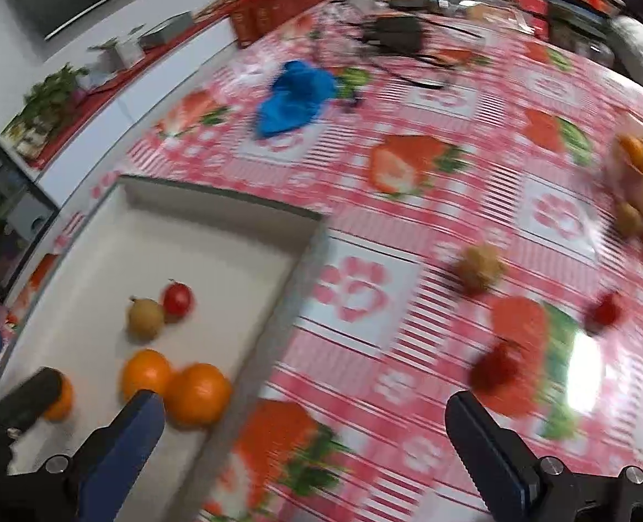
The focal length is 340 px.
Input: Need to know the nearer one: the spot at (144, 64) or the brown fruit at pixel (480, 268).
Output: The brown fruit at pixel (480, 268).
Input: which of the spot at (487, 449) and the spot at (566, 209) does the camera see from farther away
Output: The spot at (566, 209).
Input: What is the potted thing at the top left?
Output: a green plant
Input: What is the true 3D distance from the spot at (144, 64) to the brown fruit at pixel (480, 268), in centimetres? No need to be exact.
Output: 180 cm.
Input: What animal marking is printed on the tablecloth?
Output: paw prints
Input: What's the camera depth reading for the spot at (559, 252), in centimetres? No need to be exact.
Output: 20 cm.
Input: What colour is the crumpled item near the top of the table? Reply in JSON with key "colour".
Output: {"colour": "blue"}
